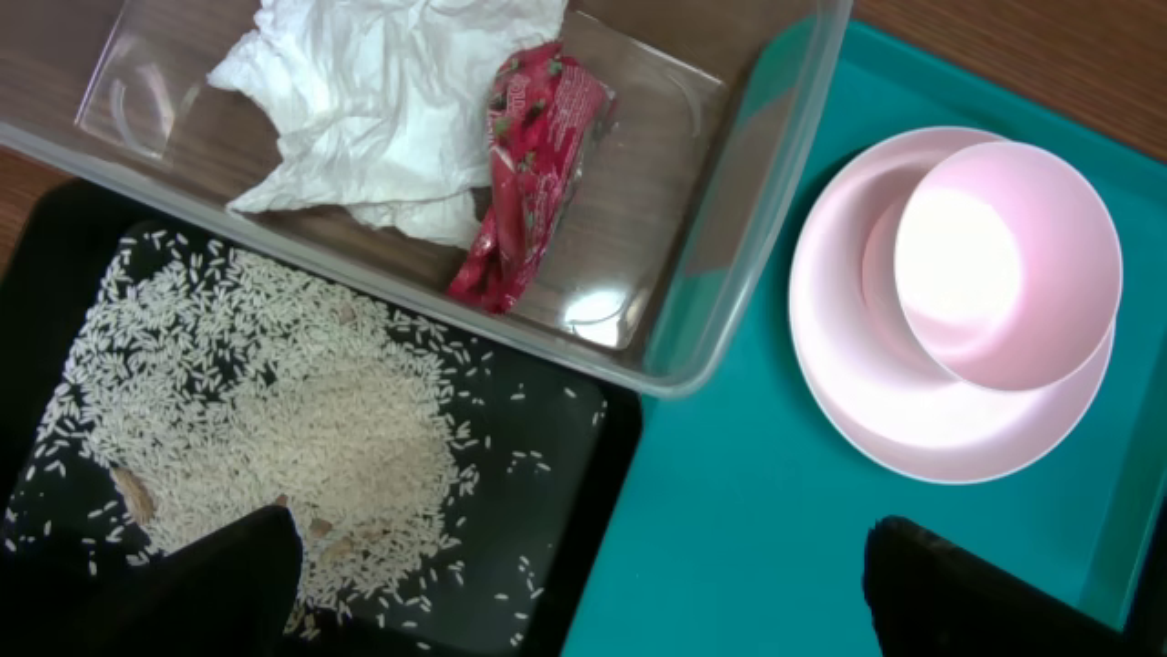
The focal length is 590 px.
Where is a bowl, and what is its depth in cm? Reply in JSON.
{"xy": [1007, 274], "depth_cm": 33.2}
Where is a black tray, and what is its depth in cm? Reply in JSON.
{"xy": [537, 517], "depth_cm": 30.1}
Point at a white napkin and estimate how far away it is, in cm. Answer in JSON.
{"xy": [367, 72], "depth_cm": 26.0}
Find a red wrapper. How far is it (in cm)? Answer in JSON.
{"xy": [549, 99], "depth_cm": 26.3}
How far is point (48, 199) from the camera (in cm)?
26.8
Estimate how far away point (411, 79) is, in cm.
25.9
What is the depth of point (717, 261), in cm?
24.3
